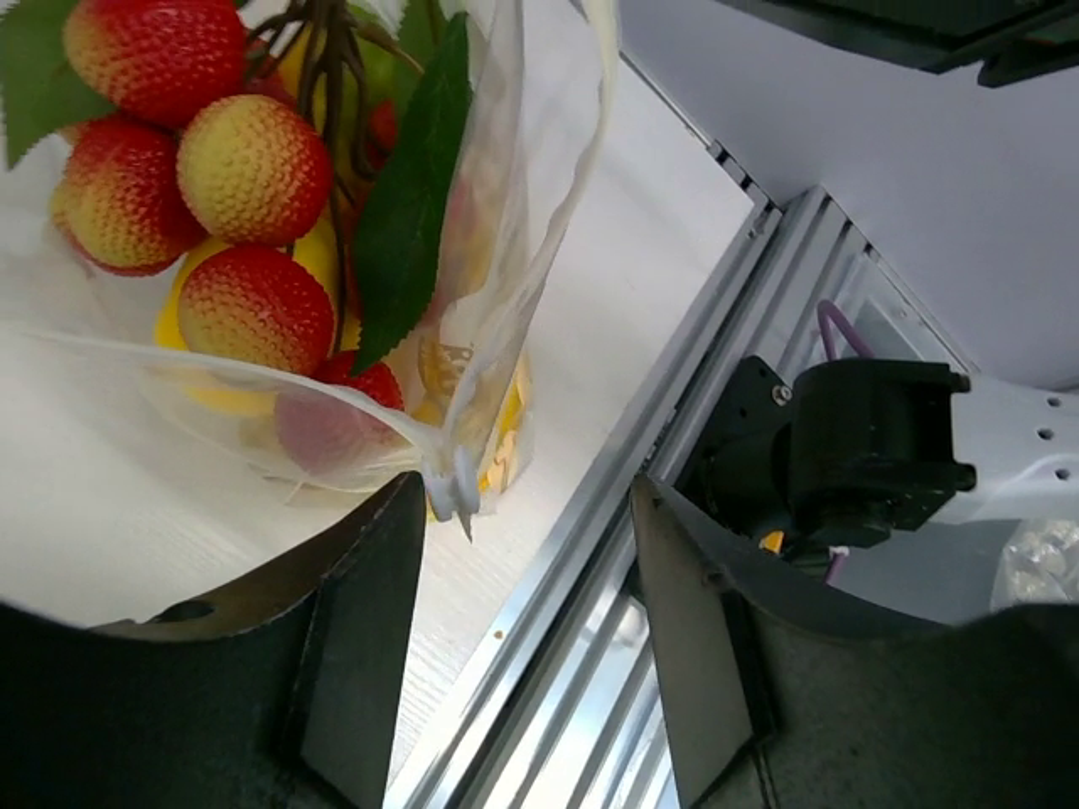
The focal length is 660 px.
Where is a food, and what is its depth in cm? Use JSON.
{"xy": [253, 167], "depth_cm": 14.4}
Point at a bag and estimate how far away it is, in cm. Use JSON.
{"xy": [542, 59], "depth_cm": 45.6}
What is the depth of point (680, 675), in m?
0.10
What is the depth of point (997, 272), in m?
0.55
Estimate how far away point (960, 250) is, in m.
0.56
